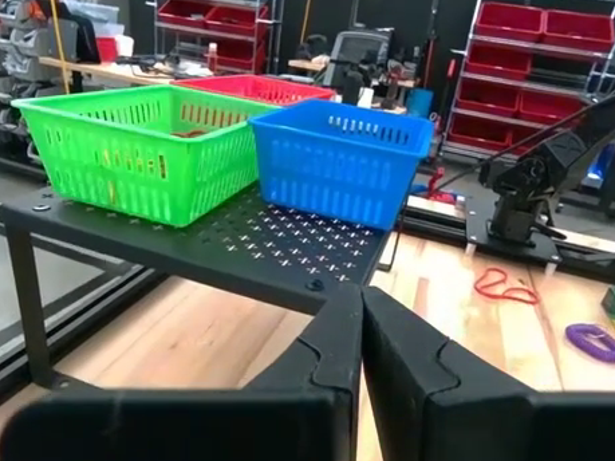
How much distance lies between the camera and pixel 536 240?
23.77 inches

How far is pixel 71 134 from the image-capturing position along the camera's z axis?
233 mm

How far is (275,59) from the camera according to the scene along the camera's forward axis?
4.620m

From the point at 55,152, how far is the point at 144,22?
17.316ft

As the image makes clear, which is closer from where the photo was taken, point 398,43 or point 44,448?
point 44,448

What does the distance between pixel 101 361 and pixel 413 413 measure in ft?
1.092

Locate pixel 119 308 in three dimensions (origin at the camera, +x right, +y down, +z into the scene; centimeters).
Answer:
(-16.6, 7.0, 39.0)

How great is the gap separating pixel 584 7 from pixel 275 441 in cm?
486.6

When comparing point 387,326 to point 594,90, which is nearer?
point 387,326

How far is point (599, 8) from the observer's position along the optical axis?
145.70 inches

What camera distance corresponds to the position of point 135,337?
366 millimetres

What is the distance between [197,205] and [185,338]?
16.5 cm

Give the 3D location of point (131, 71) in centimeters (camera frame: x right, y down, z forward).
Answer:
(-86.2, -78.1, 215.8)

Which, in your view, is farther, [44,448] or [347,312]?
[347,312]

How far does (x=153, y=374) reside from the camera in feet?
1.085

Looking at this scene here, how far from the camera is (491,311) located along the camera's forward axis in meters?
0.468

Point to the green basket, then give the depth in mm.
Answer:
[138,148], 225 mm

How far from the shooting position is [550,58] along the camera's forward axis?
12.004 ft
